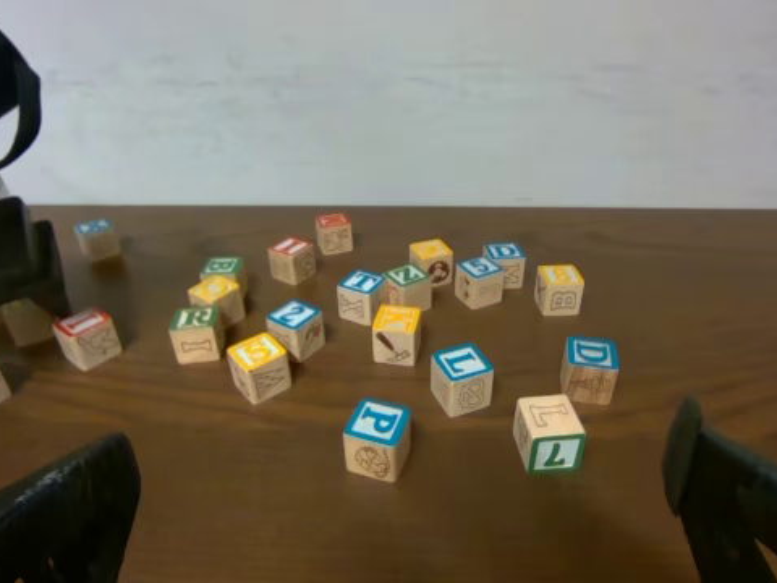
Input: Depth to the block at x=376, y=438, please. (in centimeters)
Output: 28.0
Input: What would you say the width of the green-lettered cube at x=549, y=428 is, in centimeters?
Output: 3.7
Input: Estimate depth: the green-lettered cube at x=549, y=428. (in centimeters)
Output: 28.4
